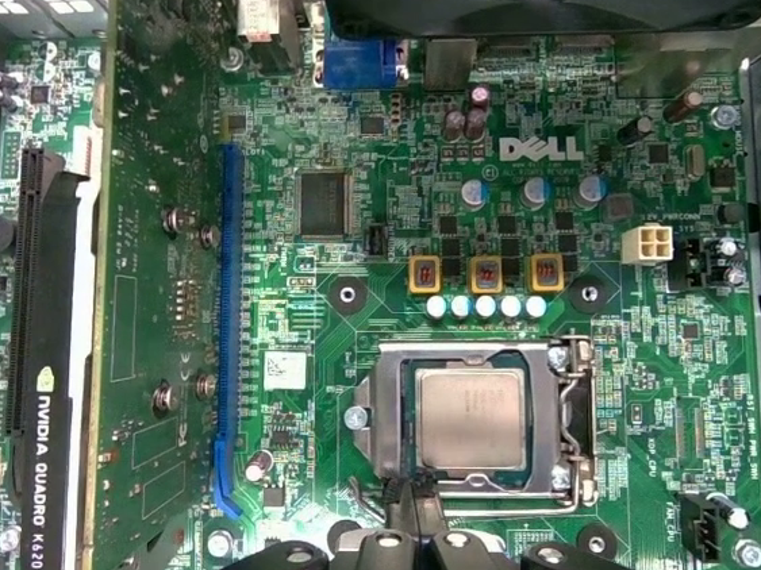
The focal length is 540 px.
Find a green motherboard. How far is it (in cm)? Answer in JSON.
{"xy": [649, 395], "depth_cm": 16.1}
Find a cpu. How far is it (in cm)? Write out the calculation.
Pixel: (473, 413)
Endpoints: (416, 420), (525, 420)
Span in pixels = 525 − 416 = 109 px
Actual span ≈ 3.2 cm
Distance from the camera = focal length × actual span / span in pixels = 540 × 3.2 / 109 = 15.9 cm
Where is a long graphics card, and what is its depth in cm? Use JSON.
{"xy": [150, 218], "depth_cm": 11.6}
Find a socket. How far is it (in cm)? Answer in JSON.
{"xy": [385, 420], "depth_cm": 16.1}
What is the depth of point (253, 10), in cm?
15.2
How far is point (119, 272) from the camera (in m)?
0.104
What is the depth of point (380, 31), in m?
0.118
